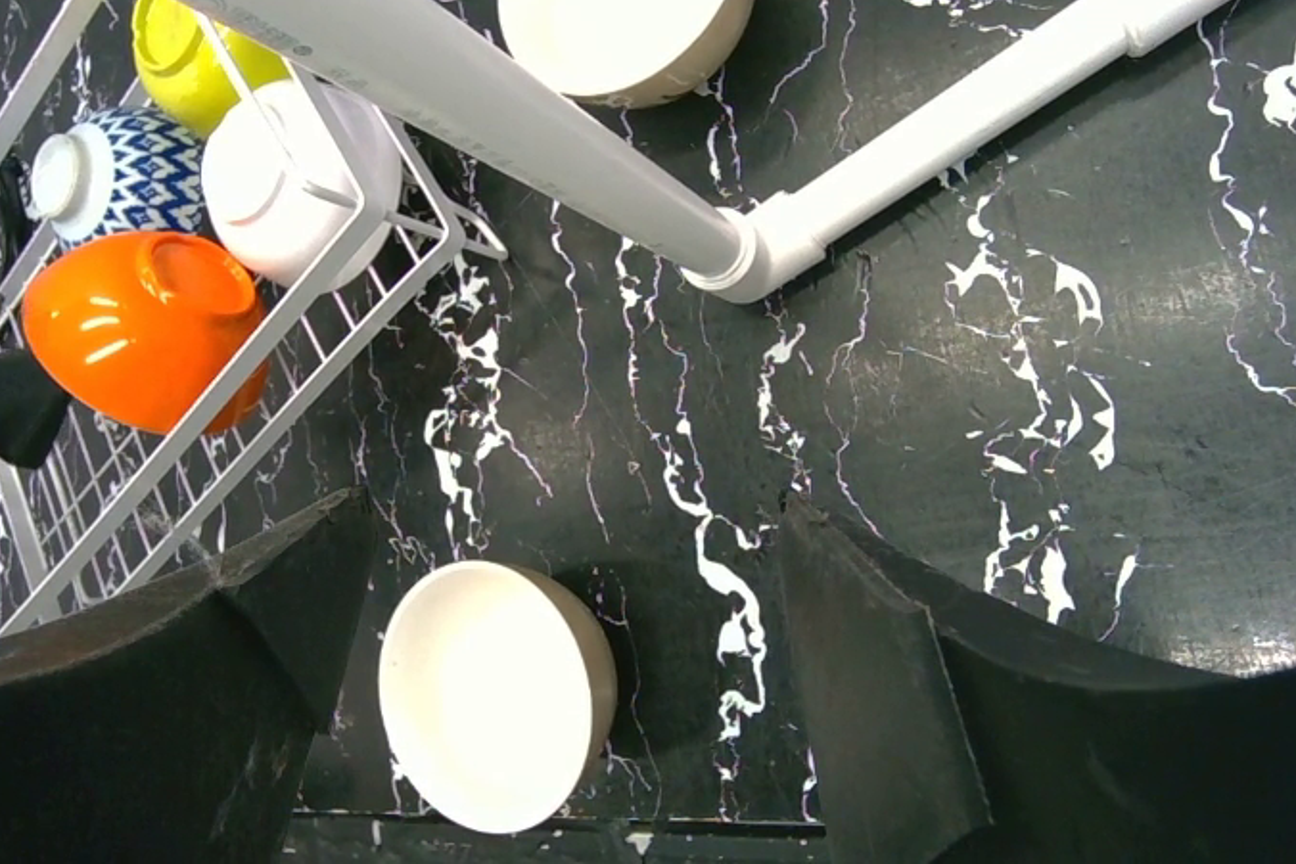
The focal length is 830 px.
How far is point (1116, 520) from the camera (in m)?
0.301
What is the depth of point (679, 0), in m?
0.334
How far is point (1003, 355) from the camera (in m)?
0.322
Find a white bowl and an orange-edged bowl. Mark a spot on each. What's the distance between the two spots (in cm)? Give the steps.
White bowl: at (495, 652), depth: about 40.5 cm
Orange-edged bowl: at (146, 313), depth: about 38.2 cm
Offset across the image: about 22.8 cm
Depth offset = 40.5 - 38.2 = 2.3 cm
Straight-line distance = sqrt(offset across the image^2 + depth offset^2) = sqrt(22.8^2 + 2.3^2) = 22.9 cm
